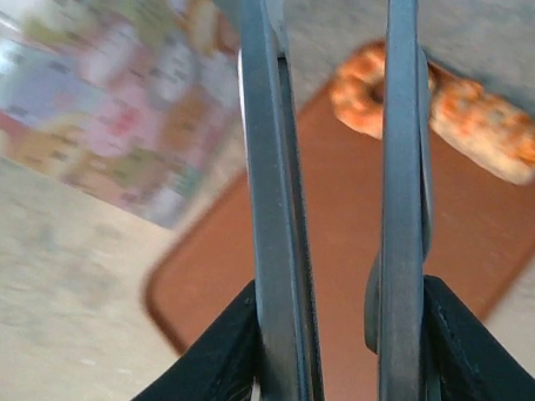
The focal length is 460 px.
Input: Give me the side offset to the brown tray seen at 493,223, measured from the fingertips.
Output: The side-to-side move that centers the gripper on the brown tray seen at 493,223 is 5.4 inches to the right.
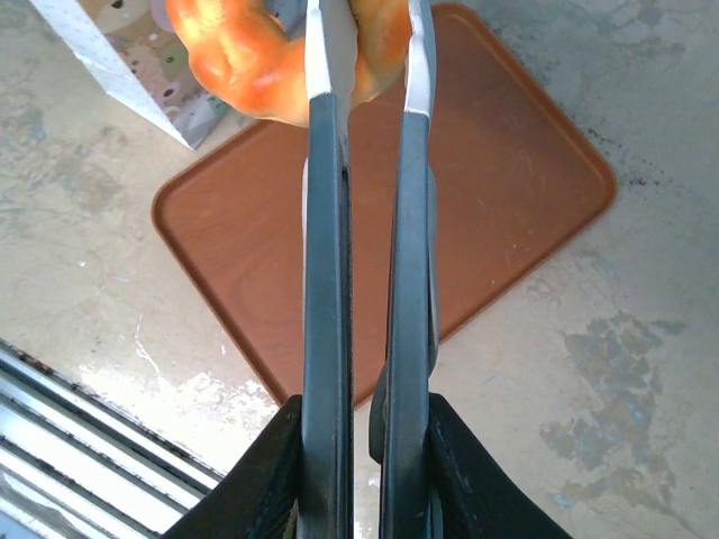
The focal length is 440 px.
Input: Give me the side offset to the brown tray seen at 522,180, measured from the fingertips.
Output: The side-to-side move that centers the gripper on the brown tray seen at 522,180 is 6.0 inches to the right.
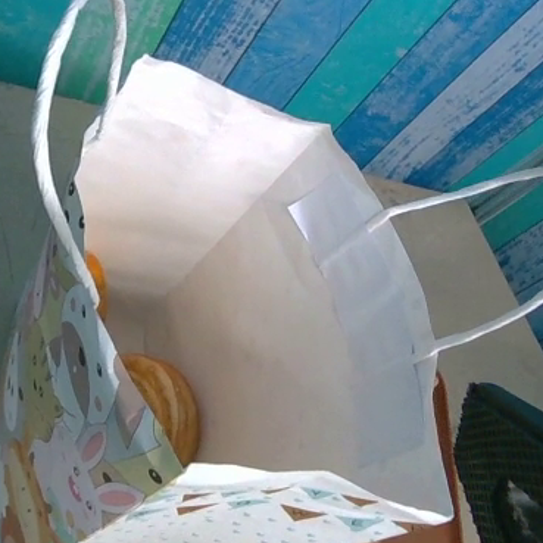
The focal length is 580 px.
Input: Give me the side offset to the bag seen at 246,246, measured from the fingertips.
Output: The side-to-side move that centers the gripper on the bag seen at 246,246 is 1.3 inches to the right.
